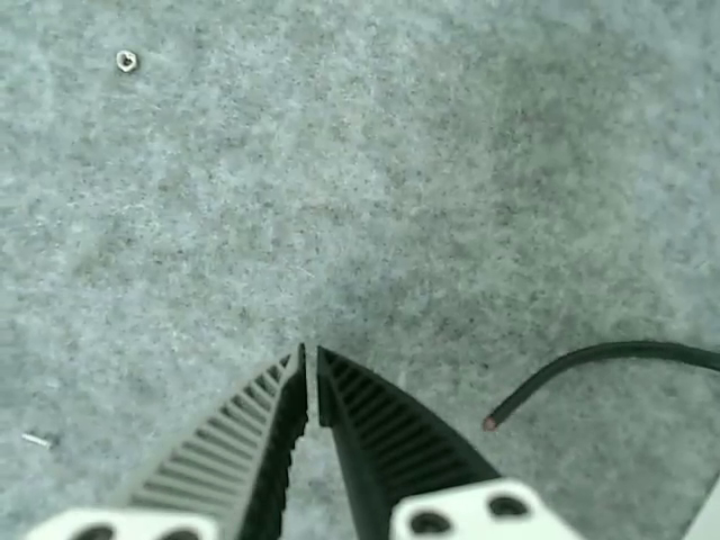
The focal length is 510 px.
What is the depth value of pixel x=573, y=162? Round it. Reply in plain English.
I'd estimate 15 cm.
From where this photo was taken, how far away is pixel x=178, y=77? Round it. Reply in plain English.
That's 14 cm.
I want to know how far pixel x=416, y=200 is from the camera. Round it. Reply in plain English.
Looks like 15 cm.
